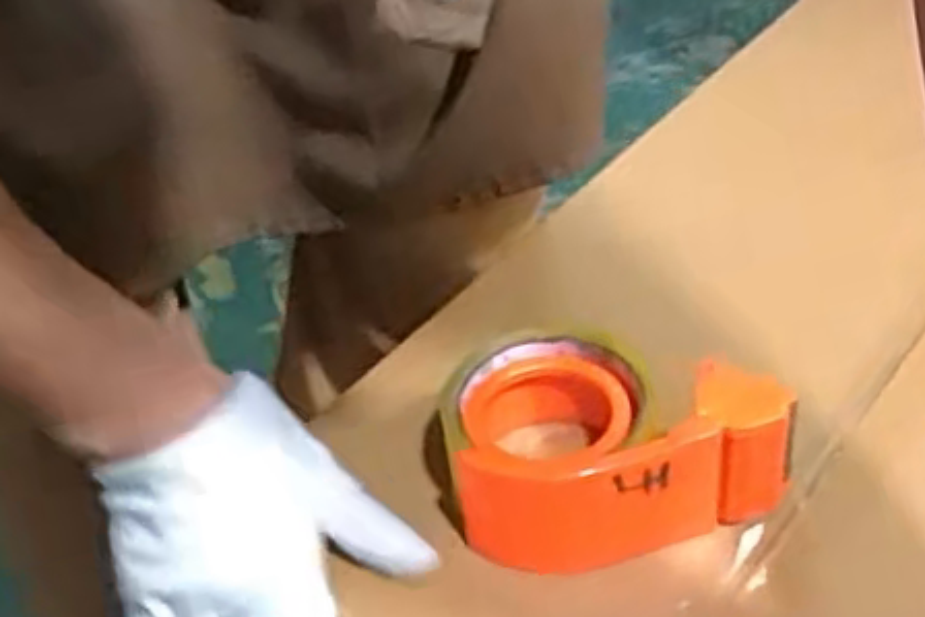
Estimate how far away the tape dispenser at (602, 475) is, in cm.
50.4
